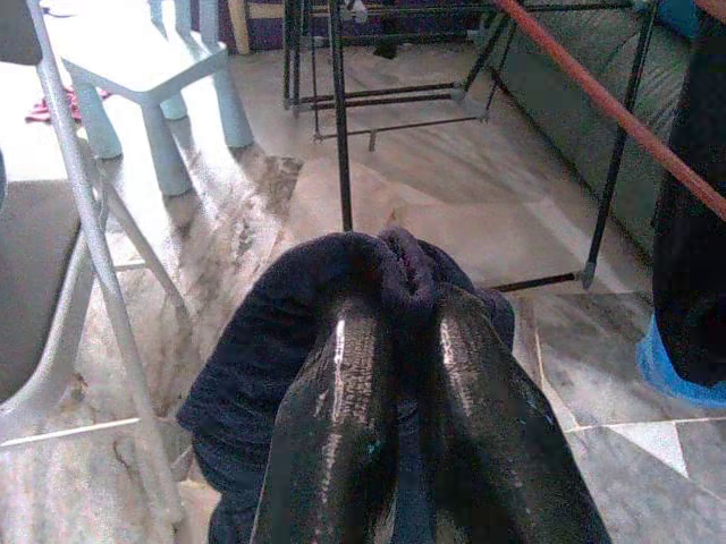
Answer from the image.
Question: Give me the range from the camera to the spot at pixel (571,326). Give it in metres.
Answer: 0.955 m, roughly.

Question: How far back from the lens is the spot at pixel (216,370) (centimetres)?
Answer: Looks like 10.7 cm.

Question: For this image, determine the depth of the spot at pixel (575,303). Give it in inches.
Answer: 39.5 in.

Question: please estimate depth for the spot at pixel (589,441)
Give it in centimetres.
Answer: It's roughly 79.9 cm from the lens.

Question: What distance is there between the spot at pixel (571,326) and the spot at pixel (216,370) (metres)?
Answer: 0.967 m

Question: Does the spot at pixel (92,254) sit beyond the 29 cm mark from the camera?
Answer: Yes.

